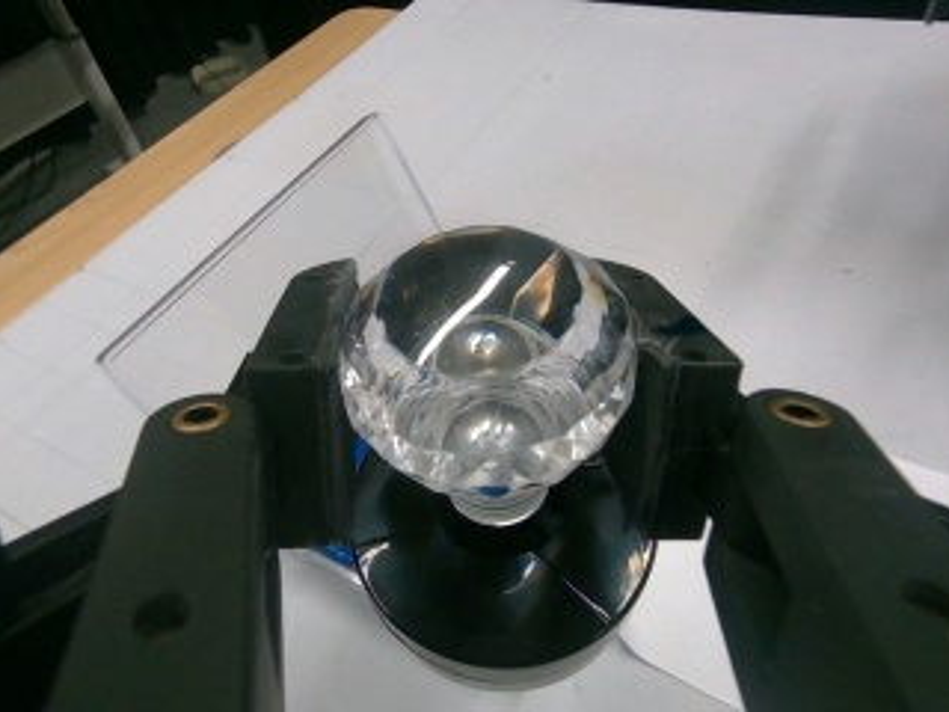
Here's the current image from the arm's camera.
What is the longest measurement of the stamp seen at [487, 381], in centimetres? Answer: About 7 centimetres.
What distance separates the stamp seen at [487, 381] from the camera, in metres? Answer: About 0.09 metres.
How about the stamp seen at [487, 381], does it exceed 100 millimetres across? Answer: No.
